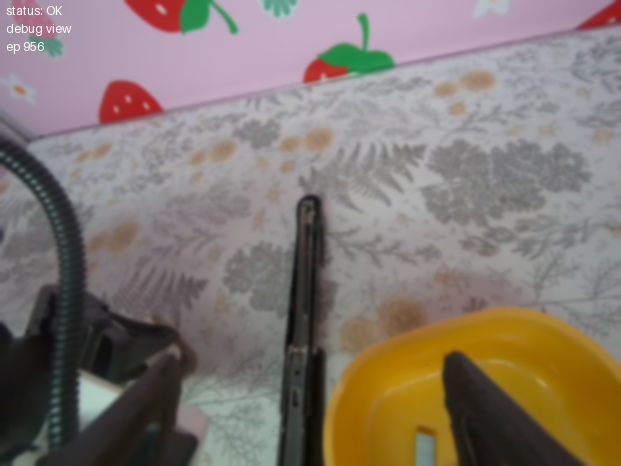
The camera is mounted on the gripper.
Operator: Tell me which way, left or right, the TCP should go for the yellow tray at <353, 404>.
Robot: Right
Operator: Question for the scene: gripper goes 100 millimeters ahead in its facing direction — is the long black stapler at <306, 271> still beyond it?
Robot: Yes
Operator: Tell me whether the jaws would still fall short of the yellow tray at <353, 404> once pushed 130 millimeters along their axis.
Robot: No
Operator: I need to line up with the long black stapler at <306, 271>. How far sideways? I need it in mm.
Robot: 3 millimeters to the left
